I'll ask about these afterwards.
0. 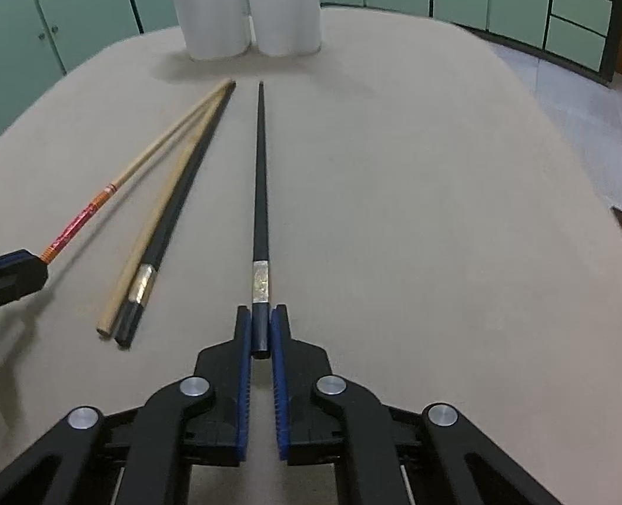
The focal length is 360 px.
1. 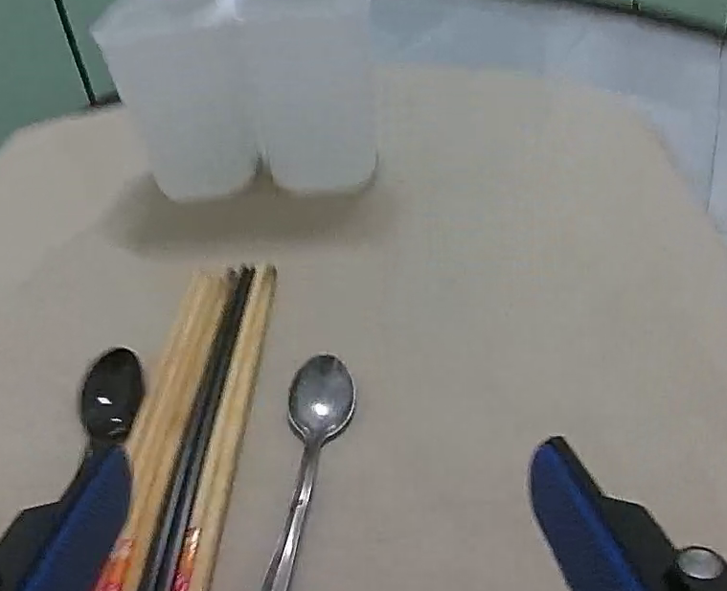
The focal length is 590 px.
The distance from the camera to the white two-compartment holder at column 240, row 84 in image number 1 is 286 millimeters.
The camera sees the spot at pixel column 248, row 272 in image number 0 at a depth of 150 millimeters.
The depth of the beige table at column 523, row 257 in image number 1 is 282 millimeters.
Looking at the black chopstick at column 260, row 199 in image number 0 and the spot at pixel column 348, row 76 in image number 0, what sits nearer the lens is the black chopstick at column 260, row 199 in image number 0.
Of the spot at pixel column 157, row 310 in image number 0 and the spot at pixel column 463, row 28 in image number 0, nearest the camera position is the spot at pixel column 157, row 310 in image number 0.
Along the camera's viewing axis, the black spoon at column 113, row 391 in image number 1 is 243 millimeters out.
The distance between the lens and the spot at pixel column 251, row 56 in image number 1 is 271 millimeters.
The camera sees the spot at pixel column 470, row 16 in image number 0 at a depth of 1627 millimeters.
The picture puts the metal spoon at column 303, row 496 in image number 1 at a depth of 205 millimeters.
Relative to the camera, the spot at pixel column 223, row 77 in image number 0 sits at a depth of 278 millimeters.
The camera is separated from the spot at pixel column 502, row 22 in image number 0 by 1531 millimeters.
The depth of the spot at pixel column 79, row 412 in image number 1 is 237 millimeters.
